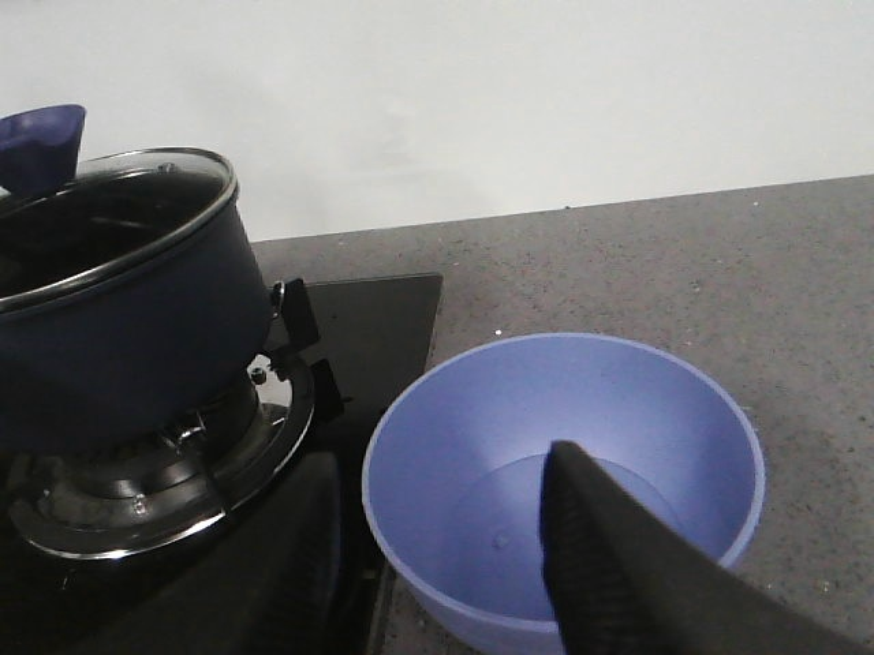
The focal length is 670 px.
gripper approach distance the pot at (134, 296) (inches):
7
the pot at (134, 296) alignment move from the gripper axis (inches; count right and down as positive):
[-5, 1]
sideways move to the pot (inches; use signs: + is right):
-5
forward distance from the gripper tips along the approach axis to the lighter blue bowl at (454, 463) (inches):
7
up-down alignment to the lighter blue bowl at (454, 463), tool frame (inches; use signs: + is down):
4
